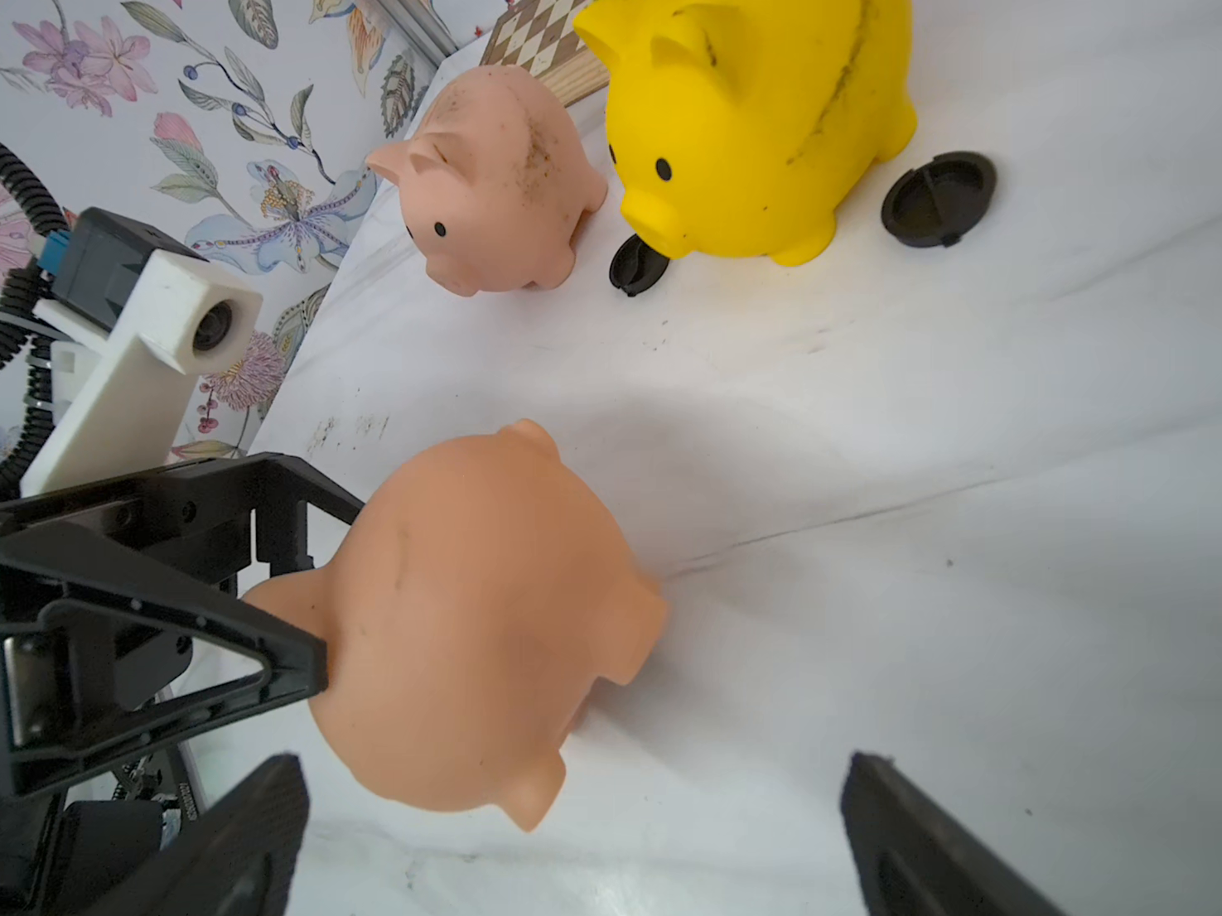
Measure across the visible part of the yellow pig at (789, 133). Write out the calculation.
Physical size: about 12.4 cm
Edge pixels: (607, 133), (914, 133)
Size in pixels = 914 - 607 = 307 px
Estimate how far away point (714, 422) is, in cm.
23.8
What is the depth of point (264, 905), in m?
0.085
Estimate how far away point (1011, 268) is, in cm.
18.5
